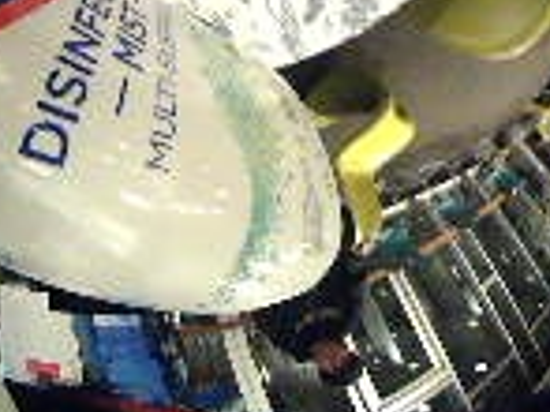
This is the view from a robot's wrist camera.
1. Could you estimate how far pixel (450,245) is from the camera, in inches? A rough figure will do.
~159 in
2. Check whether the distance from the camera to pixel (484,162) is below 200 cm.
no
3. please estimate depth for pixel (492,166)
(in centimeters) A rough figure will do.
~357 cm
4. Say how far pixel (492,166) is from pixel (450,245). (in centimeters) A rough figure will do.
~127 cm
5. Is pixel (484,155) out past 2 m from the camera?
yes
